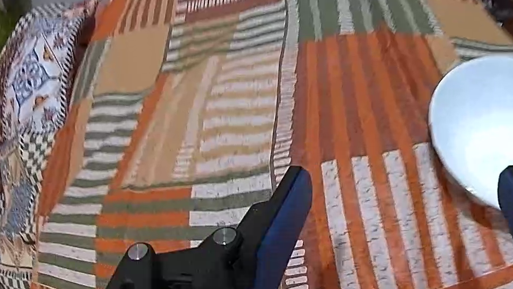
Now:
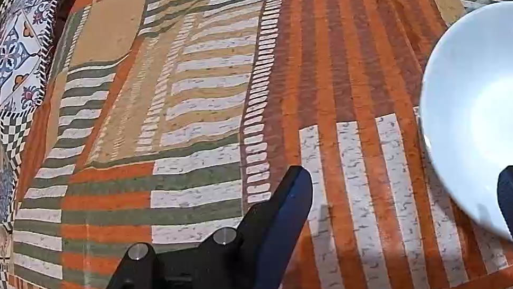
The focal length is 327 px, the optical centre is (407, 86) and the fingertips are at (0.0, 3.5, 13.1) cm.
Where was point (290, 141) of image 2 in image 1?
[314, 172]
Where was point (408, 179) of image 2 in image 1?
[409, 202]
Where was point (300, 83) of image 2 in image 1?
[319, 124]
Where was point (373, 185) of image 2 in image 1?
[381, 207]
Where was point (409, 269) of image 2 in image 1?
[411, 272]
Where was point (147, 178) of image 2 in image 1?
[185, 200]
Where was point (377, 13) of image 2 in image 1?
[382, 63]
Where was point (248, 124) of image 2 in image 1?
[276, 157]
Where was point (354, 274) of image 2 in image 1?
[367, 275]
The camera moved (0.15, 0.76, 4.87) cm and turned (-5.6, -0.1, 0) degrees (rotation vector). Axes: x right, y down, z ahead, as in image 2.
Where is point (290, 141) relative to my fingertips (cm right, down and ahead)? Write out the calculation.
Same point in image 1: (314, 172)
Lens distortion: small
Without the rotation = (314, 172) rotated by (5.6, 0.1, 0) degrees = (317, 139)
Shift in x = 317 - 290 = 27 px
Pixels from centre = 317 - 407 = -90 px
Depth = (focal length * move right - pixels from centre * move ahead) / shift = (327 * 0.15 - (-90) * 4.87) / 27 = (49.05 - (-438.3)) / 27 = 487.35 / 27 = 18.1 cm
Right of the camera ≈ -6.8 cm
Down from the camera ≈ 3.2 cm
From the fingertips = (right, down, depth) - fingertips = (-6.8, 3.2, 18.1) - (0.0, 3.5, 13.1) = (-6.8, -0.3, 5.0) cm
Is that point where the fingertips would close? no
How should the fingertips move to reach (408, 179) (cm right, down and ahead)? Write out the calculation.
Same point in image 1: (409, 202)
Lens distortion: too large to triangulate
Depth ≈ 17.3 cm
Right of the camera ≈ 0.0 cm
Down from the camera ≈ 5.1 cm
From the fingertips = (right, down, depth) - fingertips = (0.0, 5.1, 17.3) - (0.0, 3.5, 13.1) = (0.0, 1.6, 4.2) cm
Is that point where the fingertips would close? no
